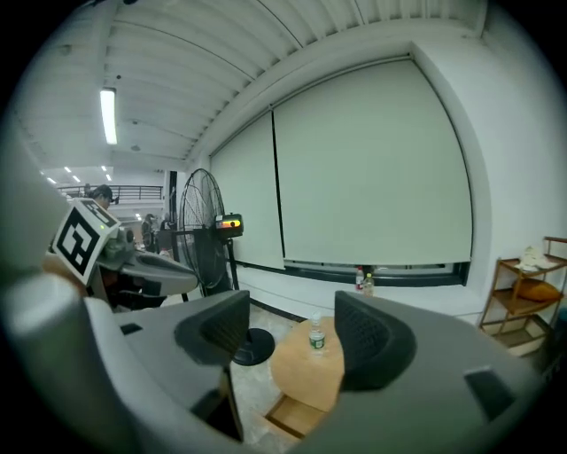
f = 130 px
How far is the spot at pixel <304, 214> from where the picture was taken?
about 1.3 m
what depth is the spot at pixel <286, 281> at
about 1.4 m
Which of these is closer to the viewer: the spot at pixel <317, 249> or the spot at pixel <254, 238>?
the spot at pixel <317, 249>
